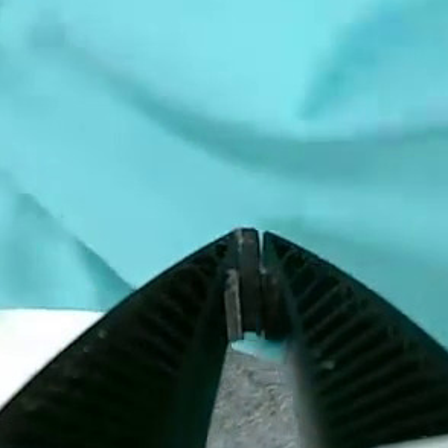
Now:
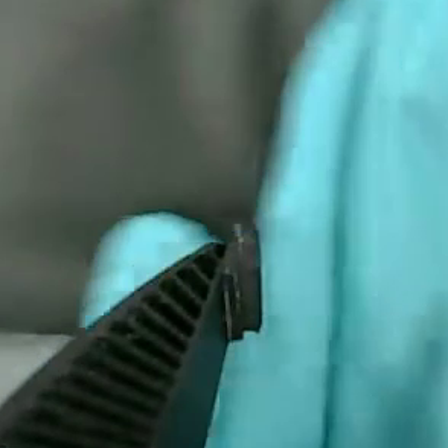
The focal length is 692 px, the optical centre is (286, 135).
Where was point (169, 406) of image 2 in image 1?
on the gripper
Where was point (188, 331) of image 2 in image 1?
on the gripper
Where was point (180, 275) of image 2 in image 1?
on the gripper
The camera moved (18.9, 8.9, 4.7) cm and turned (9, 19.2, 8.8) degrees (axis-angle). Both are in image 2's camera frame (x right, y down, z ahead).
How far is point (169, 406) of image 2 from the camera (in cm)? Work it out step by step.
In image 1: it moves with the camera, so can't triangulate
Estimated depth ≈ 8.9 cm
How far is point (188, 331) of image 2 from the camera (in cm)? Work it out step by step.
In image 1: it moves with the camera, so can't triangulate
Estimated depth ≈ 10.5 cm
